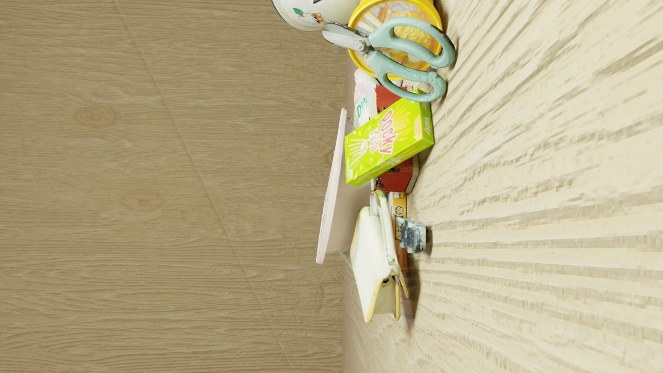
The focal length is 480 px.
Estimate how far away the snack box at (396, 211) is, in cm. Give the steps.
Edges: (399, 192), (401, 271)
Physical size ≈ 13.8 cm
Size in the image = sqrt((401 - 399)^2 + (271 - 192)^2) = 79 px
Depth = focal length * physical size / size in the image = 480 * 13.8 / 79 = 83.8 cm
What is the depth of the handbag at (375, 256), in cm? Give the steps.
Edges: (371, 193), (398, 320)
Physical size ≈ 20.0 cm
Size in the image = sqrt((398 - 371)^2 + (320 - 193)^2) = 130 px
Depth = focal length * physical size / size in the image = 480 * 20.0 / 130 = 73.8 cm
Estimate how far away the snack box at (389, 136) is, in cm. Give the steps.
Edges: (345, 163), (430, 113)
Physical size ≈ 14.2 cm
Size in the image = sqrt((430 - 345)^2 + (163 - 113)^2) = 99 px
Depth = focal length * physical size / size in the image = 480 * 14.2 / 99 = 68.8 cm
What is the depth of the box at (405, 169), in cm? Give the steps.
Edges: (385, 87), (386, 192)
Physical size ≈ 17.1 cm
Size in the image = sqrt((386 - 385)^2 + (192 - 87)^2) = 105 px
Depth = focal length * physical size / size in the image = 480 * 17.1 / 105 = 78.2 cm
